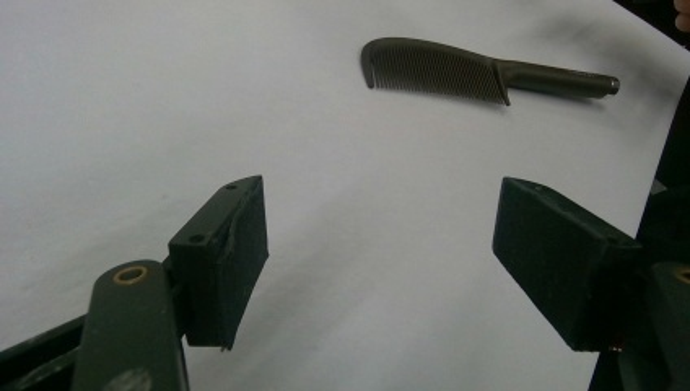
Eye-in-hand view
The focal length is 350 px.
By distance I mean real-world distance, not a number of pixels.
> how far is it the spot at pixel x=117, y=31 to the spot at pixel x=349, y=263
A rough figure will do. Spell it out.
Seven inches.
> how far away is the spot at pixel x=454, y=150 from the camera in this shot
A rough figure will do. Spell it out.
Nine inches.
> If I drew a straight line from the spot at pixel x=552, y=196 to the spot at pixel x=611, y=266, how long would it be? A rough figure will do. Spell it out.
One inch.
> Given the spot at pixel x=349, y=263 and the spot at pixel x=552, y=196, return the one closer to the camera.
The spot at pixel x=552, y=196.
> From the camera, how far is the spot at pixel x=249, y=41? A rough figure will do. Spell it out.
Eight inches.
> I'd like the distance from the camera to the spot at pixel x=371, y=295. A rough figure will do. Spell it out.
Six inches.
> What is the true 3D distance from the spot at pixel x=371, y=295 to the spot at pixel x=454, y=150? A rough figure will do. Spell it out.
Four inches.
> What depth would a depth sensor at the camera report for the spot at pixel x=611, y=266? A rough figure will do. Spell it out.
Three inches.
